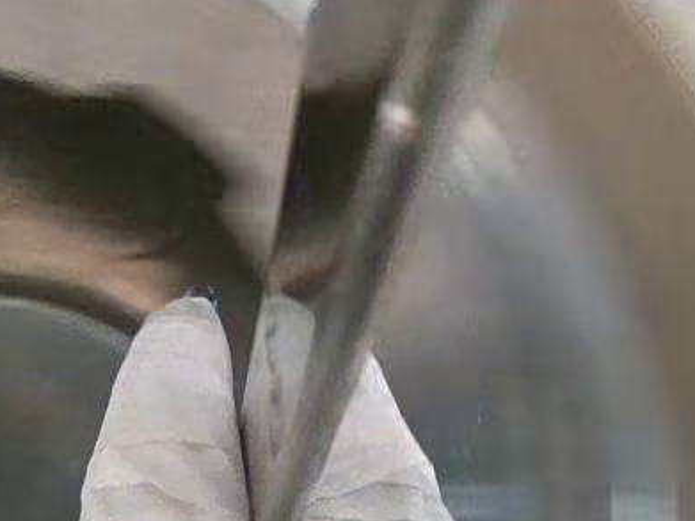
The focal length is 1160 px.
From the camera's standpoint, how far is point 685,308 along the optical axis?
205 millimetres

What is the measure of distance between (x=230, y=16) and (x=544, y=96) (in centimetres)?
5.6

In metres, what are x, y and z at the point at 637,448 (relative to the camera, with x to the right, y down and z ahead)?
(0.046, 0.031, 0.194)

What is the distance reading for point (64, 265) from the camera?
0.188 metres

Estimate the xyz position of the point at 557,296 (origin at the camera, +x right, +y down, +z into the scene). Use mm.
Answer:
(33, 6, 200)

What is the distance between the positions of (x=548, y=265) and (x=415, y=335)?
25mm

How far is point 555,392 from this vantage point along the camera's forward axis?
0.639 ft

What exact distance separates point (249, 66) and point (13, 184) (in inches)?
1.81

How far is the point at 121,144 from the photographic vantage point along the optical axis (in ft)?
0.649

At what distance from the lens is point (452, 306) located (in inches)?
7.77

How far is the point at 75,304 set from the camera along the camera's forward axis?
18.6cm

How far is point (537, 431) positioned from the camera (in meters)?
0.192

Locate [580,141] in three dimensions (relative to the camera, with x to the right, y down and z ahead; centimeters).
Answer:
(3.8, -2.0, 21.0)

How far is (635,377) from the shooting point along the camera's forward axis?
19.8 centimetres

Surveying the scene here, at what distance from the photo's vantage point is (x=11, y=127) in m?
0.194
